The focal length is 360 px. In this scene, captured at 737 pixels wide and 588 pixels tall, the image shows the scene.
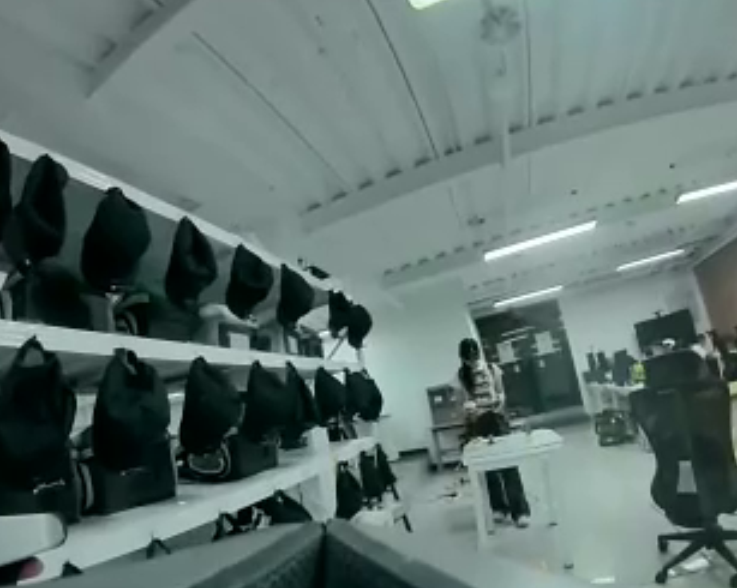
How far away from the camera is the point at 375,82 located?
195.6 centimetres

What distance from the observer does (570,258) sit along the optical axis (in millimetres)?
4701

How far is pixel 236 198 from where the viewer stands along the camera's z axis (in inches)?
104.13

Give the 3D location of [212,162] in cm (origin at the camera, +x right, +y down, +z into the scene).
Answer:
(-100.0, -89.4, 221.6)

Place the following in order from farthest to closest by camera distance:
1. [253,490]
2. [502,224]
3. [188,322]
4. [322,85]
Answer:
[502,224]
[322,85]
[188,322]
[253,490]

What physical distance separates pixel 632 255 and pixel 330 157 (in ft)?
14.31

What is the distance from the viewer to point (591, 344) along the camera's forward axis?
14.836 ft

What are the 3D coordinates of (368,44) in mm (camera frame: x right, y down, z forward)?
(25, -1272, 1701)

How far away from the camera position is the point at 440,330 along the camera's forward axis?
4754mm

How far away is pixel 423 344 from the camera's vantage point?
477.8 centimetres

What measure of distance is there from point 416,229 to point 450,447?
2934mm

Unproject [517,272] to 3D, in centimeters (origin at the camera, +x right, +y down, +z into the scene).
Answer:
(198.4, -31.4, 475.4)

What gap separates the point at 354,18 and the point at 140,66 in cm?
97.9

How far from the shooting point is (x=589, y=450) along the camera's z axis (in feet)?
13.05

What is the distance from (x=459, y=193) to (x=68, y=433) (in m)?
3.32

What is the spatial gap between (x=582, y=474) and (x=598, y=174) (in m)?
2.97

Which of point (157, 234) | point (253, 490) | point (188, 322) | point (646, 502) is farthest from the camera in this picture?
point (646, 502)

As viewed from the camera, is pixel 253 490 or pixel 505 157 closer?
pixel 253 490

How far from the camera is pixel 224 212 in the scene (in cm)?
274.9

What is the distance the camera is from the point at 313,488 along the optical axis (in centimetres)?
198.1

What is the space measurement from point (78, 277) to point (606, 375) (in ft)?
17.73

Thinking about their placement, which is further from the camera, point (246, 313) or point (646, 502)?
point (646, 502)

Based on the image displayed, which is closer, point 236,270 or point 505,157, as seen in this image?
point 236,270
